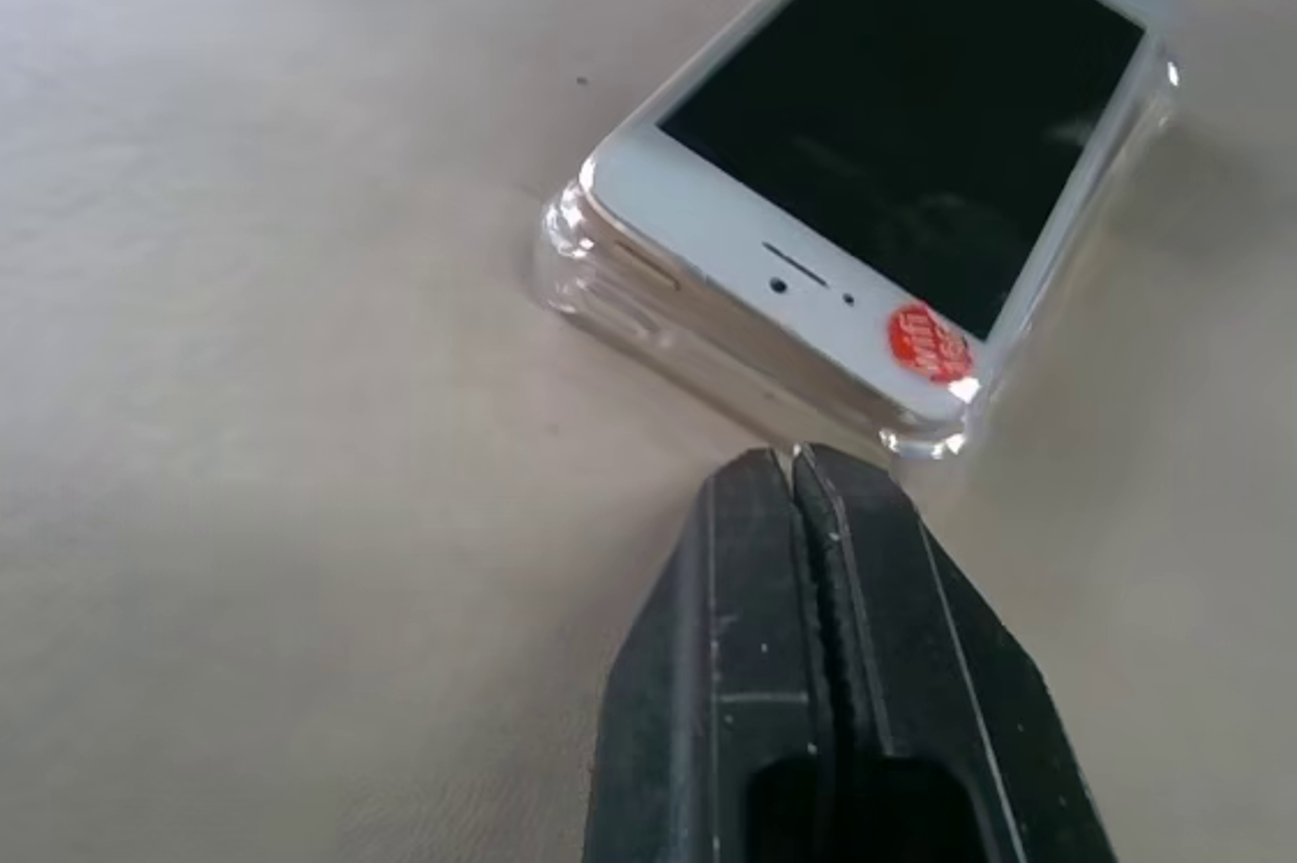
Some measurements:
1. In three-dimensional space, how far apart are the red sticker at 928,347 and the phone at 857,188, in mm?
About 27 mm apart.
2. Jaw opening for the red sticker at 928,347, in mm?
It measures about 12 mm.
